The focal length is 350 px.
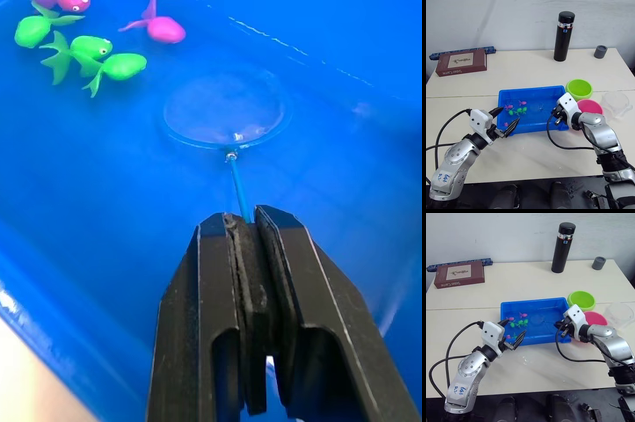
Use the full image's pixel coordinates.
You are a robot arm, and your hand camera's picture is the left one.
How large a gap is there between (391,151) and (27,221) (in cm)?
18.2

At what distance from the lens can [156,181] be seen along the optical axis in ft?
0.55

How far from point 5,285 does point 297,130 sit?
147 mm

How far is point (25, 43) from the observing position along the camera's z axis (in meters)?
0.20

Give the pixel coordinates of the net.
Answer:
(225, 110)

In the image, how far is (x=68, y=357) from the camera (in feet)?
0.27

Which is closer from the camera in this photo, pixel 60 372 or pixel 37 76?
pixel 60 372

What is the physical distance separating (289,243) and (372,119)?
14.7 cm

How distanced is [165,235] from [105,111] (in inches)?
3.19

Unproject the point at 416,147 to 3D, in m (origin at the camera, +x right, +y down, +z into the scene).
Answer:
(0.107, -0.033, 0.178)

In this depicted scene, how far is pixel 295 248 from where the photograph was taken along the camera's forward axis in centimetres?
6.8

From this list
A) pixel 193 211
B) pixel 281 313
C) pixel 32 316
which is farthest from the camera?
pixel 193 211

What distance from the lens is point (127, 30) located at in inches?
8.32

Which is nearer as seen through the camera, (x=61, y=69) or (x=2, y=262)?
(x=2, y=262)

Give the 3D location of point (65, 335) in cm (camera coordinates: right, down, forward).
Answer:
(-3.7, 3.1, 8.6)

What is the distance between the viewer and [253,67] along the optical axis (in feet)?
0.65

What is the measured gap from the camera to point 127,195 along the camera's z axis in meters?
0.16

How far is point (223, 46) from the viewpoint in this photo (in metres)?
0.20
